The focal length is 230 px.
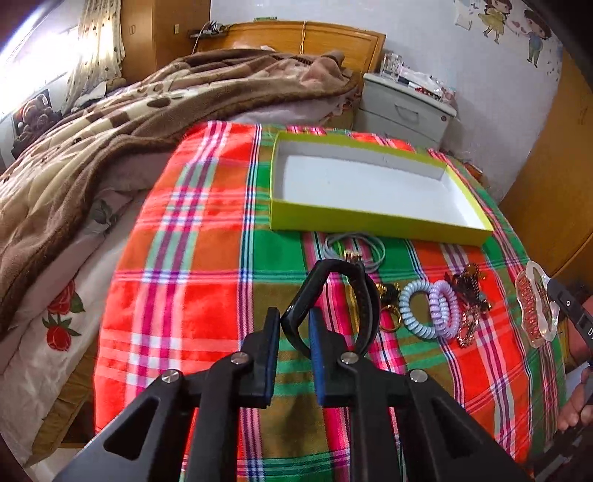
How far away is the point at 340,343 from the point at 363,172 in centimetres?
25.4

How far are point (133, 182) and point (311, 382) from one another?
42.1cm

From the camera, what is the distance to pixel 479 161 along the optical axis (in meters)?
0.89

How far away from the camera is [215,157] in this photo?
261 millimetres

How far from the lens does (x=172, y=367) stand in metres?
0.12

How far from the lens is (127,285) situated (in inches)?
6.01

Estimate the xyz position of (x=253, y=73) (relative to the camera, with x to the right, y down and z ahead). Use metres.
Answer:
(-0.182, -0.827, 0.783)

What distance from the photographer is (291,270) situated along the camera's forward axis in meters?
0.18

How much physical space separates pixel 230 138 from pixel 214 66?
3.311 ft

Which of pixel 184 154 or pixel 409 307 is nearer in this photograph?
pixel 409 307

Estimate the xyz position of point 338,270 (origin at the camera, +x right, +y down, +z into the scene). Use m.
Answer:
(0.027, 0.009, 0.137)

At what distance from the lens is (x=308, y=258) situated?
19.1cm

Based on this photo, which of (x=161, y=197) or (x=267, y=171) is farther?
(x=267, y=171)

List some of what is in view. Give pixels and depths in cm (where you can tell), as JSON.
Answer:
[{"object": "curtain", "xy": [98, 48]}, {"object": "checked cloth", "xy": [200, 259], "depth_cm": 17.7}, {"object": "box", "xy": [370, 219], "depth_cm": 19.4}]

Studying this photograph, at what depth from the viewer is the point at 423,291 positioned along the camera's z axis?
0.18 m

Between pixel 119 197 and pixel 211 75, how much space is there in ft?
2.53

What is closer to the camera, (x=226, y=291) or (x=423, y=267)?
(x=226, y=291)

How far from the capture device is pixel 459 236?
21.2 cm
